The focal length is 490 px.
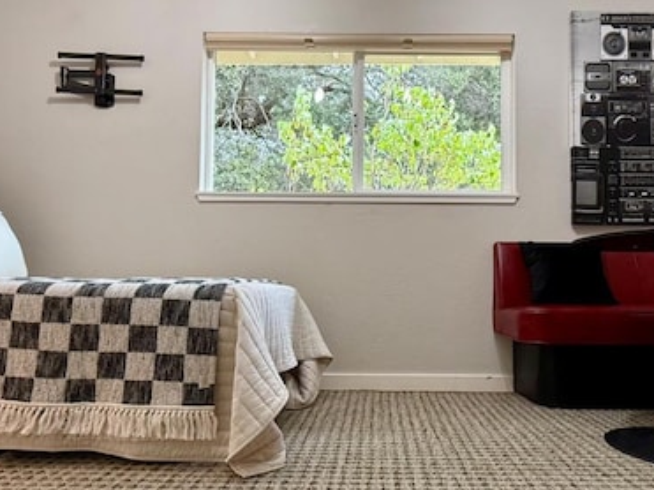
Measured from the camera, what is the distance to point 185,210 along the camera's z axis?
2.87 metres

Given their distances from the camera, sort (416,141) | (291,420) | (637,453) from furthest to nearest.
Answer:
(416,141)
(291,420)
(637,453)

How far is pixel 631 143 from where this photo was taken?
263 centimetres

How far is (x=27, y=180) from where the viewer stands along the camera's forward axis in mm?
2957

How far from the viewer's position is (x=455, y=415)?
6.58 feet

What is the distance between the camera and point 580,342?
6.73ft

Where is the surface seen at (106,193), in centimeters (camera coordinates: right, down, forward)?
(-123, -28, 292)

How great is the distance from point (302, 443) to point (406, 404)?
2.55ft

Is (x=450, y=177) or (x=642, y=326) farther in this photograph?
(x=450, y=177)

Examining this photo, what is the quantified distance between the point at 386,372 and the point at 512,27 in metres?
2.08

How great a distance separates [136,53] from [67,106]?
19.3 inches

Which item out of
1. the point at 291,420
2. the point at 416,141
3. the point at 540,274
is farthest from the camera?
the point at 416,141

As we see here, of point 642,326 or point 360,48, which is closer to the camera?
point 642,326

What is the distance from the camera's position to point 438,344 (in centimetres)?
265

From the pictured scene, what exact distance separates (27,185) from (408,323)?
227 cm

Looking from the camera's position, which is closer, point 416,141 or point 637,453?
point 637,453

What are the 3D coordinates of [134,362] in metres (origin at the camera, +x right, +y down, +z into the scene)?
(-0.53, 0.33, 1.41)

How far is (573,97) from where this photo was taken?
2.71m

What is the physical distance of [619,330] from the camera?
6.60ft

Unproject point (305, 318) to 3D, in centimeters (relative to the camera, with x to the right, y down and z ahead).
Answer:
(-9, 36, 237)

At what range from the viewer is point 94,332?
1.44 metres

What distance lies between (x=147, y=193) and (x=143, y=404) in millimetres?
1746

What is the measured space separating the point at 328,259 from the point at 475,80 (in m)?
1.38
